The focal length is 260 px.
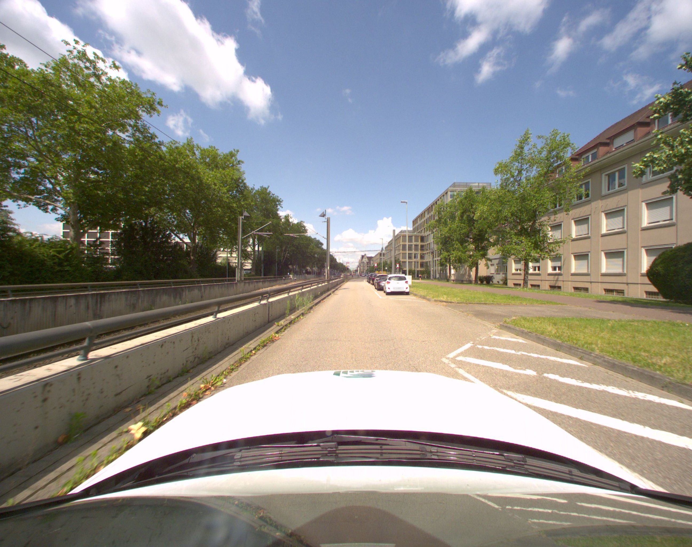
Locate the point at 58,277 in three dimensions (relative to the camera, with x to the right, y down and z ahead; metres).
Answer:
(-20.64, 0.37, 18.26)

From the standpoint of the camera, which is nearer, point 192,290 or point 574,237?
point 192,290

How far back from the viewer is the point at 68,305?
30.9 feet

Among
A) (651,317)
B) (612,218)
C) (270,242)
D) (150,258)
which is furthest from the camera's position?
(270,242)

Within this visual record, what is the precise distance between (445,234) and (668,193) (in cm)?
3422

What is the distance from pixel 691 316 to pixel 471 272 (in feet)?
131

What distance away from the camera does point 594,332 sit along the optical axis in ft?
20.3

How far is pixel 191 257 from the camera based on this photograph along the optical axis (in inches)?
1365

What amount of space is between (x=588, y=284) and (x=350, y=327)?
29.5 m

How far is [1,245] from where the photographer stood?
1513cm

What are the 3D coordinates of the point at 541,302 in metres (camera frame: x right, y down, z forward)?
(9.61, 1.52, 13.05)

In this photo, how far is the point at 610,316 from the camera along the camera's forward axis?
9.30 m

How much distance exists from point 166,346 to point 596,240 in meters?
33.6

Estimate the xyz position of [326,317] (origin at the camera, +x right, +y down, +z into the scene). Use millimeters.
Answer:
(-861, 1610, 9341)

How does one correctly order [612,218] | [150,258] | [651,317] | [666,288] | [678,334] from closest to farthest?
[678,334]
[651,317]
[666,288]
[612,218]
[150,258]

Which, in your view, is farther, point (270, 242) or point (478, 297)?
point (270, 242)

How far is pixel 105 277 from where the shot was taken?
22137mm

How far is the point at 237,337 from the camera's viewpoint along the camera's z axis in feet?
18.3

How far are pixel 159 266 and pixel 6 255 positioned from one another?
1297 cm

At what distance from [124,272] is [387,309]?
84.3ft

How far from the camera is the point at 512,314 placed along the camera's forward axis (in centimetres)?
966

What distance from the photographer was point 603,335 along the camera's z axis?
5783mm

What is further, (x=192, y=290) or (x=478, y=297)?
(x=192, y=290)
